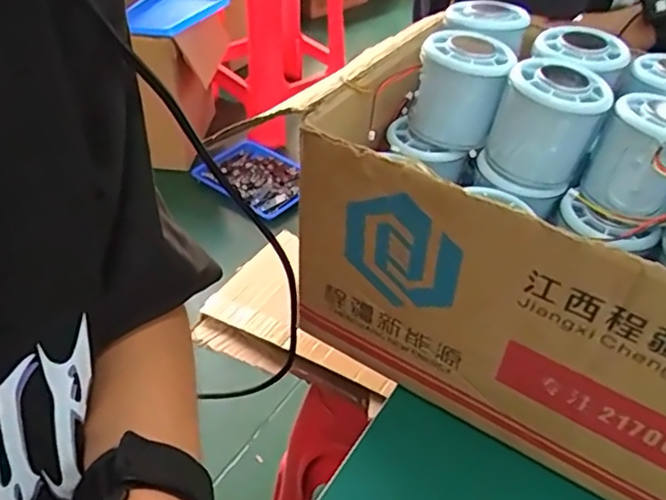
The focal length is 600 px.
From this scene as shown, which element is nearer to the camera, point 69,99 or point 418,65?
point 69,99

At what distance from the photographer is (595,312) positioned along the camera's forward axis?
0.914ft

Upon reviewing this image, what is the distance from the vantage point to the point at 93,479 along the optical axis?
10.33 inches

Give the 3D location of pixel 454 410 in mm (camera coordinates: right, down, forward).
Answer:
(78, 103, 388)

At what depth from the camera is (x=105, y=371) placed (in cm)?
30.0

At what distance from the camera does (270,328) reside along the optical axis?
2.354 feet

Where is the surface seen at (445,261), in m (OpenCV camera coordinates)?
(0.059, 0.006, 0.317)

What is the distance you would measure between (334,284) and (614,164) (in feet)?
0.586

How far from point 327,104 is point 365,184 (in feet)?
0.185

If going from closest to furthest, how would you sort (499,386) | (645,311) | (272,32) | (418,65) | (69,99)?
(69,99) → (645,311) → (499,386) → (418,65) → (272,32)

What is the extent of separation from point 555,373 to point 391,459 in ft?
0.532

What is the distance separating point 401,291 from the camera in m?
0.350

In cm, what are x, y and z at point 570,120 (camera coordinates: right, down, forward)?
(13.0, -7.1, 32.9)

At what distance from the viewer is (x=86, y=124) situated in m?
0.246

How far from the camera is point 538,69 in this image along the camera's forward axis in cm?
34.6

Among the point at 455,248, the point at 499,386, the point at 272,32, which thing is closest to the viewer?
the point at 455,248

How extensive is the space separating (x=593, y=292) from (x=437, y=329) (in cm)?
10.1

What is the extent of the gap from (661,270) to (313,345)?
458mm

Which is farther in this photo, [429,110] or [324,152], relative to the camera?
[429,110]

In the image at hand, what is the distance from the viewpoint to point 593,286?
0.887 ft

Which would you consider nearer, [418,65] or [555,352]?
[555,352]

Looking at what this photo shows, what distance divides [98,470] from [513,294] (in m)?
0.210

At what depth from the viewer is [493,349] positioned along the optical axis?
33.4 cm
